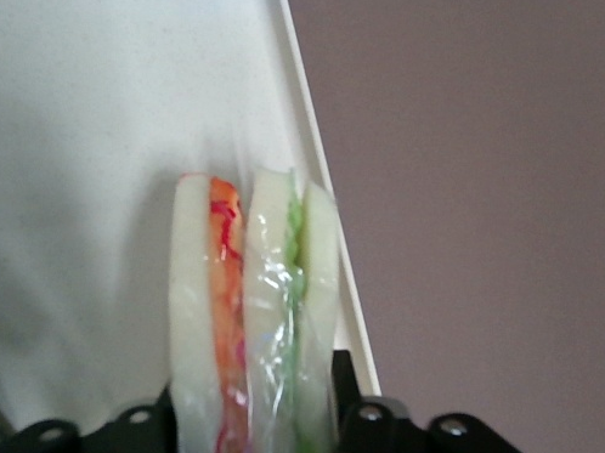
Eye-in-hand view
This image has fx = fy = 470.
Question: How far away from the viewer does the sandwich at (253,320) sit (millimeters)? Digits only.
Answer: 146

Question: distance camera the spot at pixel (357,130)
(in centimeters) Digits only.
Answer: 21.7

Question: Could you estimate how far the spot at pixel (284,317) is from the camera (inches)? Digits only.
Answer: 5.8

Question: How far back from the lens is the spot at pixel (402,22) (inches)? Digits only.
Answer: 8.8

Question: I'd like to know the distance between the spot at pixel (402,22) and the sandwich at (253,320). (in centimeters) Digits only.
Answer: 16.4

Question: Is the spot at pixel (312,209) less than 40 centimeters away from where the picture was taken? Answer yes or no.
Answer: yes

